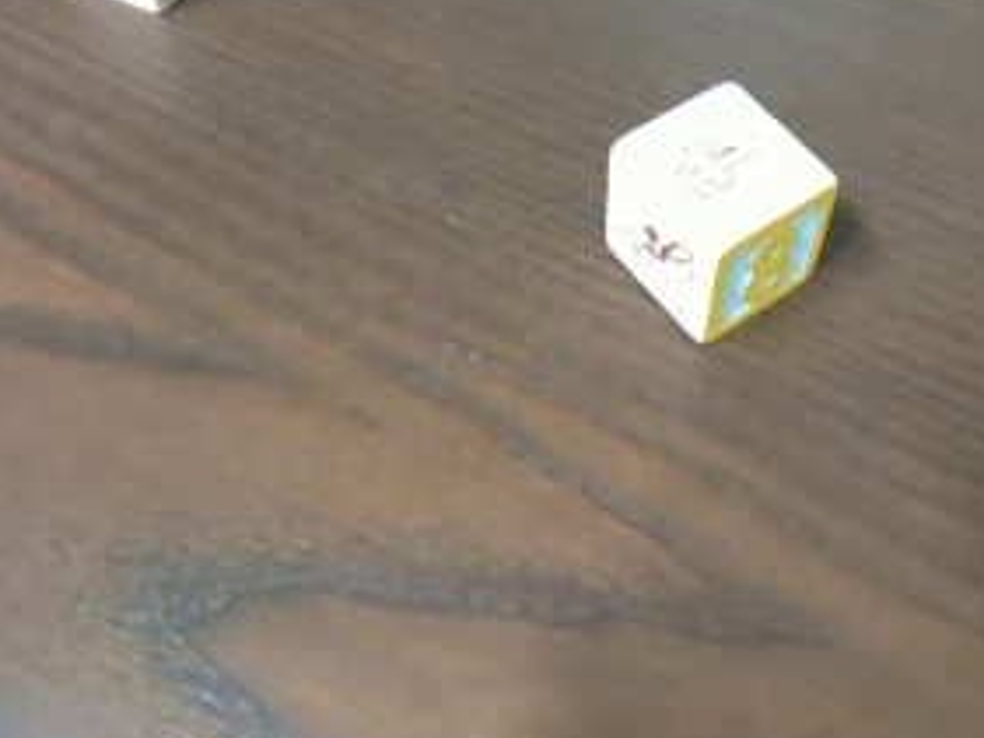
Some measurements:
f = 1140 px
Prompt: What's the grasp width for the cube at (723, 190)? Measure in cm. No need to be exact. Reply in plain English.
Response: A grasp on the cube at (723, 190) requires a jaw opening of about 4 cm.

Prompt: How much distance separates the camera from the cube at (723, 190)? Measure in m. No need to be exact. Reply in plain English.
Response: Seen from the camera, the cube at (723, 190) lies at a depth of 0.20 m.

